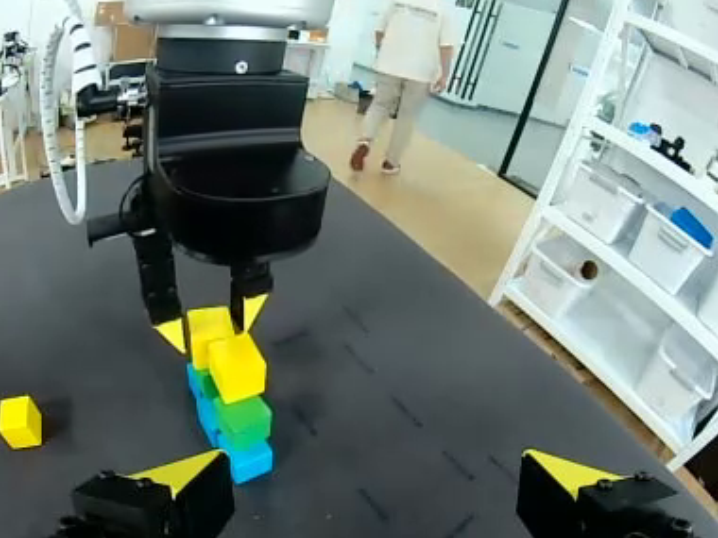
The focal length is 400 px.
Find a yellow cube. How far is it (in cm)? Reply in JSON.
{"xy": [237, 363], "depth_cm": 23.6}
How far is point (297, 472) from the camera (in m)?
0.282
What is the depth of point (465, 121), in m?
3.402
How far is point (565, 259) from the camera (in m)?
1.547
